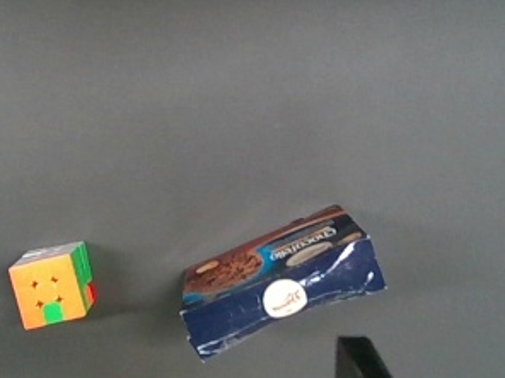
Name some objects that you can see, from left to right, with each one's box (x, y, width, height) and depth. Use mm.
- colorful puzzle cube: [9, 242, 87, 88]; 560 mm
- blue cookie box: [181, 232, 205, 127]; 503 mm

